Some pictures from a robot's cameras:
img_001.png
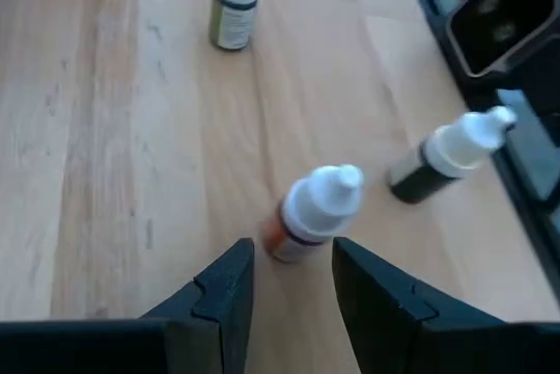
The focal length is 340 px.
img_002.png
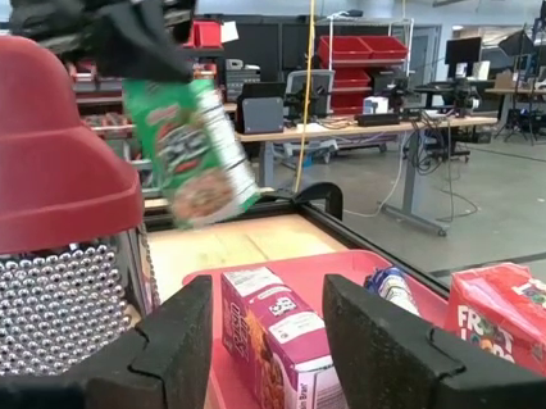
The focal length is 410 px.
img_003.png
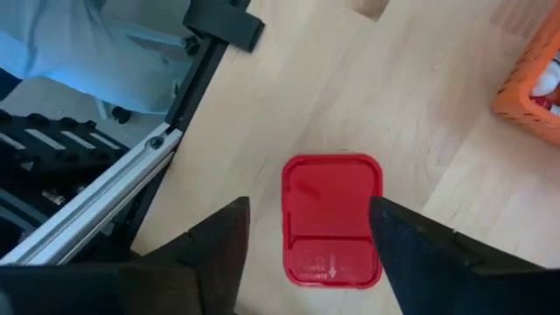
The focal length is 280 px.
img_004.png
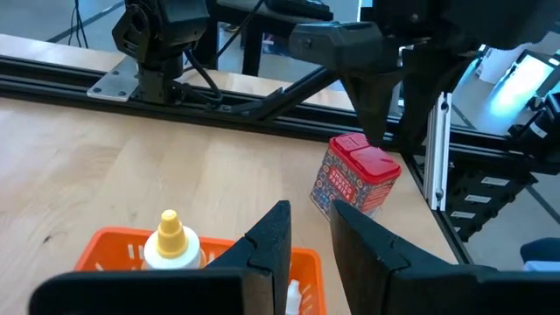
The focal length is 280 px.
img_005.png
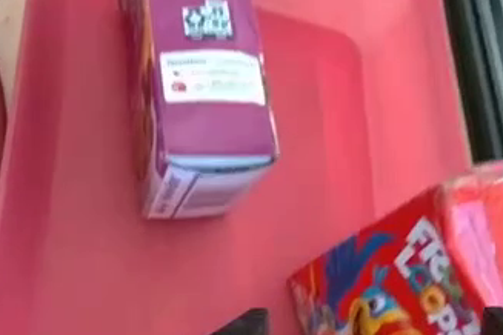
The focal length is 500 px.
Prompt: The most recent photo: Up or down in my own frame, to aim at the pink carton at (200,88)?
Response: up

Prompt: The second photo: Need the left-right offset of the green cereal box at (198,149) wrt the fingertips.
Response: left 3.4cm

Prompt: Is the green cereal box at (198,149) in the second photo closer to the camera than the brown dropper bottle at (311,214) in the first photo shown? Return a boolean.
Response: false

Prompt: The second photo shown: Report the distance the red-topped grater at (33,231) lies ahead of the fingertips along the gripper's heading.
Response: 3.7cm

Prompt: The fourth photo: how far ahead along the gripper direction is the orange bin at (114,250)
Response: 6.1cm

